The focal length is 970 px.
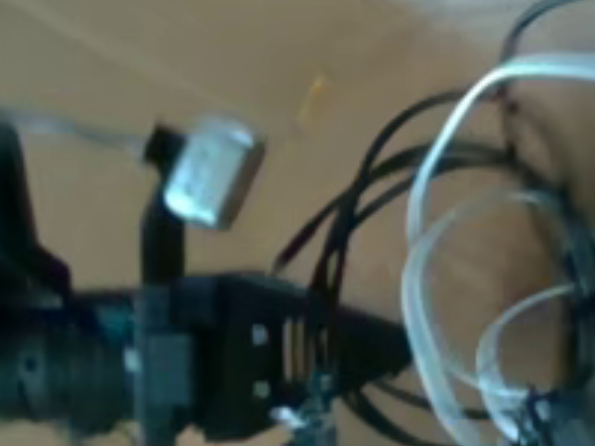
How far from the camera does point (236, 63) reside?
3.731 ft

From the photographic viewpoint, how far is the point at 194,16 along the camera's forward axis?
44.13 inches

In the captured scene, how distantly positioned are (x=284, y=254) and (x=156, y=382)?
23.29 inches

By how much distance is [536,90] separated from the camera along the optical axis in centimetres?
58.3

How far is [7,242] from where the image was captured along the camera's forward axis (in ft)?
1.306

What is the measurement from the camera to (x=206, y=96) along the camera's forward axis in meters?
1.132

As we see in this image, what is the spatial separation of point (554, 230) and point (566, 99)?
3.70 inches

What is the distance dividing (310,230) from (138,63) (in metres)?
0.337

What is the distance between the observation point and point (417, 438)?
534 millimetres

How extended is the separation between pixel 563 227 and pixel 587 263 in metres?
0.046

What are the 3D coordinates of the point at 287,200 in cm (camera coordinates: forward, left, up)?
(103.8, 0.8, 2.5)

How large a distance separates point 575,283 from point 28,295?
0.238 metres

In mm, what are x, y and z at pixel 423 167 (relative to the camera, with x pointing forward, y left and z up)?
(694, -93, 40)

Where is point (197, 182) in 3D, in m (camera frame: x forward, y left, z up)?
(0.387, 0.038, 0.016)

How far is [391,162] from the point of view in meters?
0.775

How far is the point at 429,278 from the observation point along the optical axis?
2.009 ft

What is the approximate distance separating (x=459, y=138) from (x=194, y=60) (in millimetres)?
532

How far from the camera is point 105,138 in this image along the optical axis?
110.6cm
